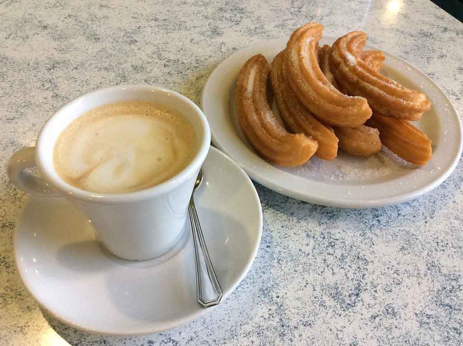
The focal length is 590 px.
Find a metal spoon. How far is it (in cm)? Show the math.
Position in the image: (203, 257)
Edges: (200, 169), (209, 305)
Size in the image = √((209 − 200)² + (305 − 169)²) = 136 px
Actual size ≈ 7.9 cm
Distance from the camera = focal length × actual size ÷ size in the image = 590 × 7.9 ÷ 136 = 34.3 cm
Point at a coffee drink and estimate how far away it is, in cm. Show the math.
Position in the image: (124, 147)
Edges: (53, 159), (195, 136)
Size in the image = √((195 − 53)² + (159 − 136)²) = 144 px
Actual size ≈ 8.3 cm
Distance from the camera = focal length × actual size ÷ size in the image = 590 × 8.3 ÷ 144 = 34.0 cm
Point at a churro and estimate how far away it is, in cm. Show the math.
Position in the image: (266, 119)
Edges: (240, 70), (291, 165)
Size in the image = √((291 − 240)² + (165 − 70)²) = 108 px
Actual size ≈ 8.1 cm
Distance from the camera = focal length × actual size ÷ size in the image = 590 × 8.1 ÷ 108 = 44.2 cm
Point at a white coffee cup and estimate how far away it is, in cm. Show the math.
Position in the image: (127, 210)
Edges: (37, 138), (186, 212)
Size in the image = √((186 − 37)² + (212 − 138)²) = 166 px
Actual size ≈ 9.4 cm
Distance from the camera = focal length × actual size ÷ size in the image = 590 × 9.4 ÷ 166 = 33.4 cm
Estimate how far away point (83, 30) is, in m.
0.581
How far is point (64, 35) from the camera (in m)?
0.571
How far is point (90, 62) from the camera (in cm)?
53.5
